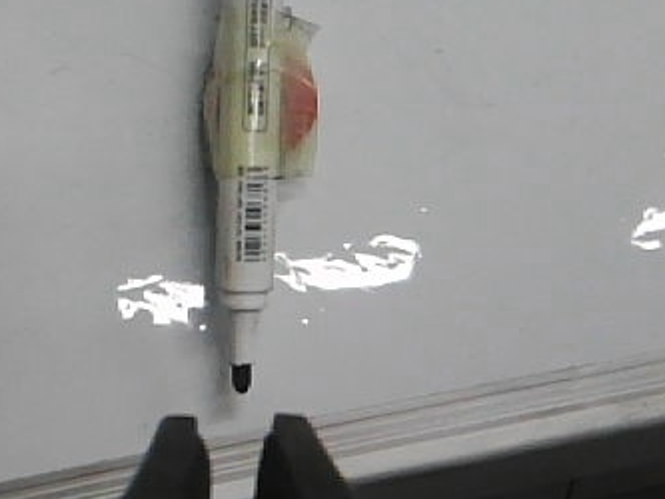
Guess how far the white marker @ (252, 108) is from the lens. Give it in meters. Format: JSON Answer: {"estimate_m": 0.240}
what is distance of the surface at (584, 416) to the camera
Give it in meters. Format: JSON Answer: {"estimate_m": 0.290}
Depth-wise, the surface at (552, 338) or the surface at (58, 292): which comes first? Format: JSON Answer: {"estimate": "surface at (58, 292)"}
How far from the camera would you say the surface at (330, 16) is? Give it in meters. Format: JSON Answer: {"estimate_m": 0.269}
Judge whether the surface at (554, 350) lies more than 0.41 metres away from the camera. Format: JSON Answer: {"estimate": false}
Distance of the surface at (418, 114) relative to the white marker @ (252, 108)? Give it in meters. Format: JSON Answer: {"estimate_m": 0.056}
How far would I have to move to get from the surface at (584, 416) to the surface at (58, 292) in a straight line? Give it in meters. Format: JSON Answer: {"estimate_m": 0.151}
